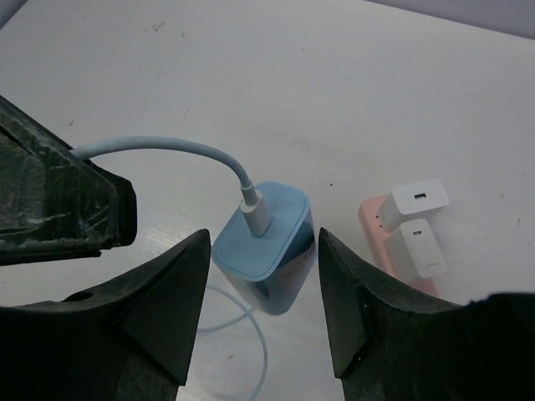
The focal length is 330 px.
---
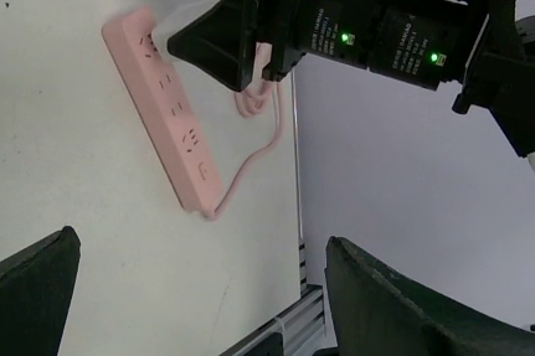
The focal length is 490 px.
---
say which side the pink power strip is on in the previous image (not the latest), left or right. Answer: right
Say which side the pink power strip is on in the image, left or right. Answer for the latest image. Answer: left
